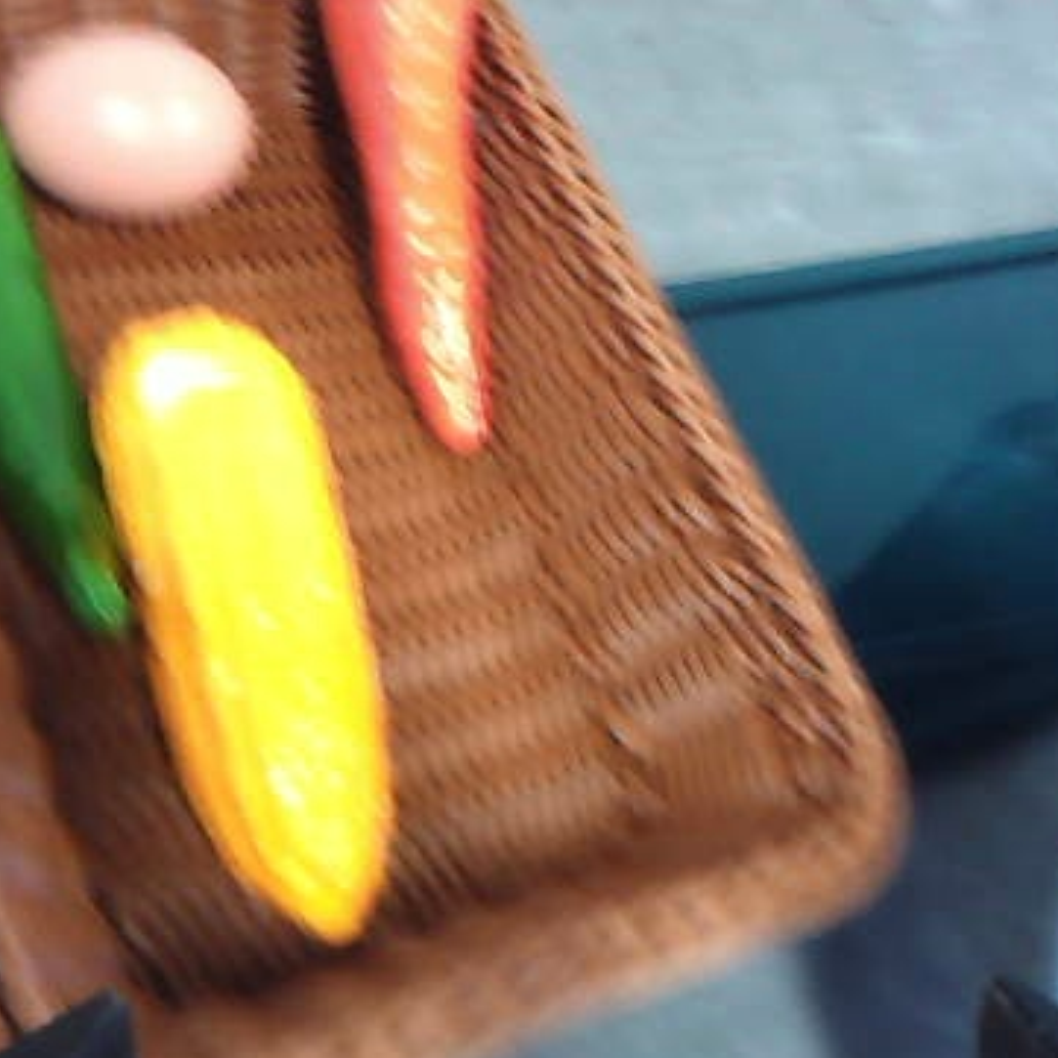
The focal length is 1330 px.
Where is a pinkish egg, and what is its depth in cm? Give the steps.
Location: (133, 121)
Endpoints: (4, 123), (253, 123)
Span in pixels = 253 - 4 = 249 px
Real span ~ 6.1 cm
Distance from the camera = focal length * real span / span in pixels = 1330 * 6.1 / 249 = 32.6 cm
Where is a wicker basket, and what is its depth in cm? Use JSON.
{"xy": [760, 734], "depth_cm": 31.1}
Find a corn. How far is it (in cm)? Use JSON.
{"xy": [250, 613], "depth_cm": 27.6}
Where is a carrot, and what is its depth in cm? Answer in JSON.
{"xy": [426, 203], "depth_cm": 34.5}
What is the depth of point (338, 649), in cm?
28.3
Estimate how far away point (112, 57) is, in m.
0.34
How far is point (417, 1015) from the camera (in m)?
0.25
